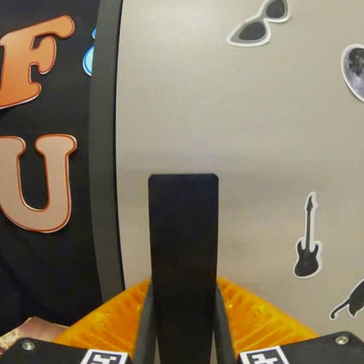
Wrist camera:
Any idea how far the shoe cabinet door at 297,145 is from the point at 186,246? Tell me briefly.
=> ~9.0cm
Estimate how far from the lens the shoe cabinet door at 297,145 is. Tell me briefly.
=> Looks like 14.9cm.
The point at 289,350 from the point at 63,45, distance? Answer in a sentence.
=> I'd say 83.2cm.
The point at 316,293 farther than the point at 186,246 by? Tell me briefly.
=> Roughly 3.7cm.
